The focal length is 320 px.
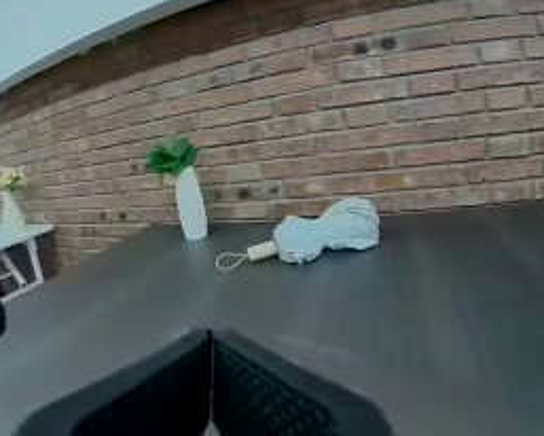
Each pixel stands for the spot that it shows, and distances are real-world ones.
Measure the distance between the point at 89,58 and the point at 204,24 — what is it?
1.627ft

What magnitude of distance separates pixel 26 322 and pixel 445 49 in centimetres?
112.8

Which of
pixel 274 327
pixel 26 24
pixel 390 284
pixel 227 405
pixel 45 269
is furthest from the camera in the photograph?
pixel 45 269

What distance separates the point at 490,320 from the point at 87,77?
4.356 feet

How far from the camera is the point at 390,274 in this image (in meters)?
0.58

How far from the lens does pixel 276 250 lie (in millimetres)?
694

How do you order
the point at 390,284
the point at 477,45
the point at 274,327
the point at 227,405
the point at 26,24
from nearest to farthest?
1. the point at 227,405
2. the point at 274,327
3. the point at 390,284
4. the point at 477,45
5. the point at 26,24

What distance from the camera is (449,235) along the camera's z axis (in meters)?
0.68

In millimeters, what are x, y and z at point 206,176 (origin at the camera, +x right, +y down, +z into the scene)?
(-206, -129, 986)

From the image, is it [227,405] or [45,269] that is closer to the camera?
[227,405]

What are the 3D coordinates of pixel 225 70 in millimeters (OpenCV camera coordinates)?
(-129, -433, 870)

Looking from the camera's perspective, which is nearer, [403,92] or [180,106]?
[403,92]

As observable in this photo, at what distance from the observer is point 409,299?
49.5 cm

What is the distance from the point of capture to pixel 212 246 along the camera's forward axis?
2.692 feet

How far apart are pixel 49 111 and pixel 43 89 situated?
10.4 centimetres

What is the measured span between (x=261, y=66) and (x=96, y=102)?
0.65 metres

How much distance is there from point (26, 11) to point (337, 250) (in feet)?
4.45

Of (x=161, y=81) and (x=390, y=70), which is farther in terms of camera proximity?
(x=161, y=81)

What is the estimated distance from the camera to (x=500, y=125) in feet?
2.41

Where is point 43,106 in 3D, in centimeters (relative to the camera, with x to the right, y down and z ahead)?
(-97.4, -46.5, 109.8)

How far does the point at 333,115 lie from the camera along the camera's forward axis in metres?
0.84

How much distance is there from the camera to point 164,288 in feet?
2.05

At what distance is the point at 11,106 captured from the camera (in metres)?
1.16
